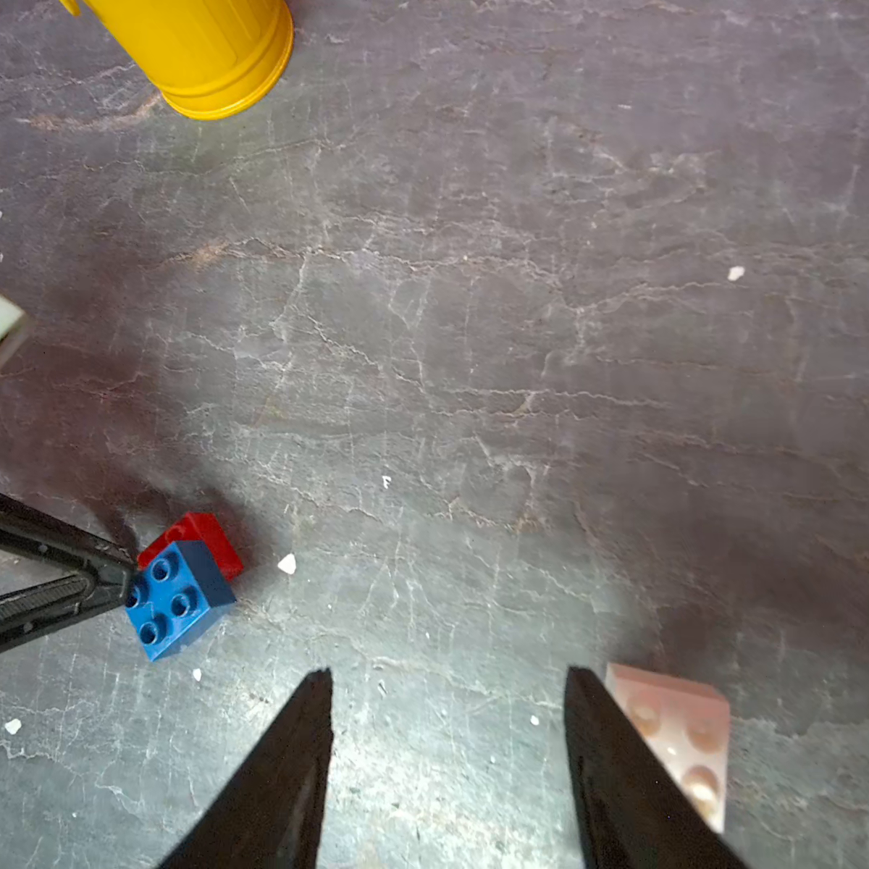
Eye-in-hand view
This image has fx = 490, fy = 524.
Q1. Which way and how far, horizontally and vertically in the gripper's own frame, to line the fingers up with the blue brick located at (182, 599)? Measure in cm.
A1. left: 10.5, down: 5.7

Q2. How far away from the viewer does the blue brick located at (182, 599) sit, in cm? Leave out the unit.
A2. 19.6

